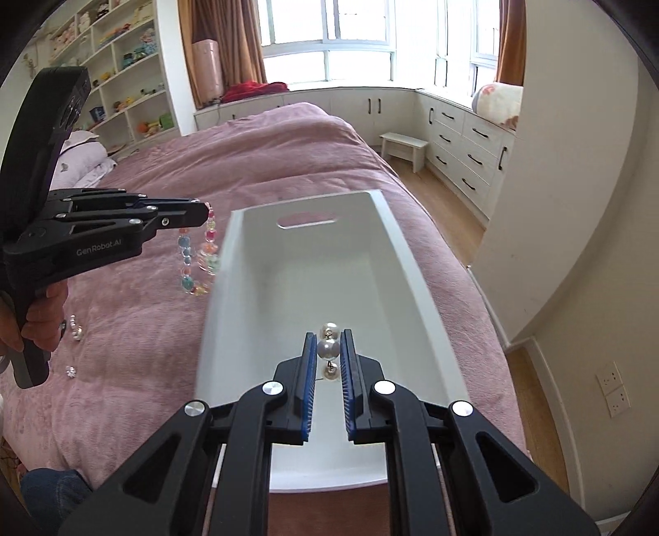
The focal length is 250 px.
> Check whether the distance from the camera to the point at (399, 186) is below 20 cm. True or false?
False
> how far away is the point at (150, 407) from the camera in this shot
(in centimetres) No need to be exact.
Around 22 cm
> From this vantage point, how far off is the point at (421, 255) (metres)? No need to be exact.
Around 0.36 m
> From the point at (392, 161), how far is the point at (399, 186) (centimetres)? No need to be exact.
Around 160 cm
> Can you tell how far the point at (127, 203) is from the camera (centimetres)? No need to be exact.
Around 14 cm
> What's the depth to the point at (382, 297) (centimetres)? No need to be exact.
Around 30 cm
